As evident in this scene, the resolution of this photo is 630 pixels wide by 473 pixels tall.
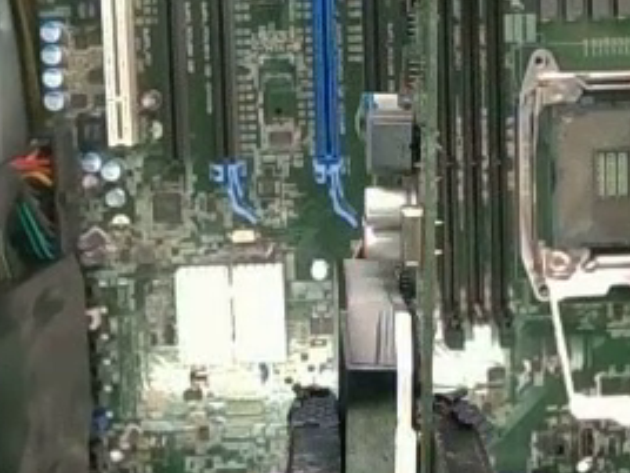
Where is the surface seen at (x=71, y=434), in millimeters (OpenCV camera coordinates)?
(-90, 72, 353)

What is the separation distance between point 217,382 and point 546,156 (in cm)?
16.5

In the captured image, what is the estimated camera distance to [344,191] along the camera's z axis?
1.233 feet

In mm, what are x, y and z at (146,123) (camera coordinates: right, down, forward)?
(-68, -46, 374)

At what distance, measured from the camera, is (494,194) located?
376 millimetres

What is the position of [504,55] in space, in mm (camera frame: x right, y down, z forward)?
(76, -73, 367)

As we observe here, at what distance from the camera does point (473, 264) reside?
38.1 centimetres

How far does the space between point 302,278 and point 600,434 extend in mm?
142

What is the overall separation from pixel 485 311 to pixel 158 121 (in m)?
0.154

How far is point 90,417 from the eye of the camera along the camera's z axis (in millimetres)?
375

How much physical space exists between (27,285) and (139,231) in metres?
0.078

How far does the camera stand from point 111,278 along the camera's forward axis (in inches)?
15.26

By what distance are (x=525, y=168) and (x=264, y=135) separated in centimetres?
10.7

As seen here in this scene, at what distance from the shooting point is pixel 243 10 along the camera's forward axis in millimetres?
367

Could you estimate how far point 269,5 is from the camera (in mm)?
366

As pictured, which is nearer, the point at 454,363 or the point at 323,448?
the point at 323,448

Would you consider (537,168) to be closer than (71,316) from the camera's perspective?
No

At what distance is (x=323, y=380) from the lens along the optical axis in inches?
15.47

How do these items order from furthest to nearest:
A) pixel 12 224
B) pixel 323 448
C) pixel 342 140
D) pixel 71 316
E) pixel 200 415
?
pixel 200 415, pixel 342 140, pixel 71 316, pixel 12 224, pixel 323 448

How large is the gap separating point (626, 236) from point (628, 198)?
15 mm

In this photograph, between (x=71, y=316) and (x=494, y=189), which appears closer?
(x=71, y=316)

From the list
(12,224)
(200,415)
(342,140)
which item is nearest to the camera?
(12,224)

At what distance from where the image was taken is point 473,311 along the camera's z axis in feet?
1.257
